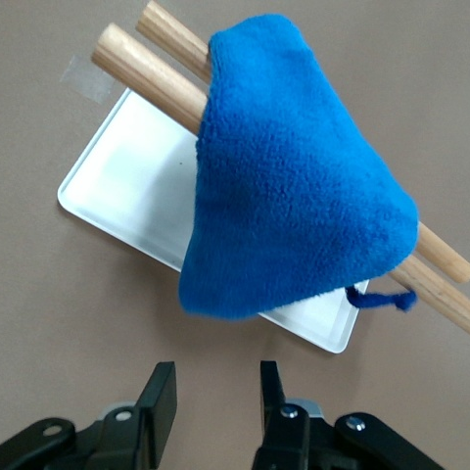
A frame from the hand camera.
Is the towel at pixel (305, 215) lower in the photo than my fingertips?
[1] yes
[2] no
2
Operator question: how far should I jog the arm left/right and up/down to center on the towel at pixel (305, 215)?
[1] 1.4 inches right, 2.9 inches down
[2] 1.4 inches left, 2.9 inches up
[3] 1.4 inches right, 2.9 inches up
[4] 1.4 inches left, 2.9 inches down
3
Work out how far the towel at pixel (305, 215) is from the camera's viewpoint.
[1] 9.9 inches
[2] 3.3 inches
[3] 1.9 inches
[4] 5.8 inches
4
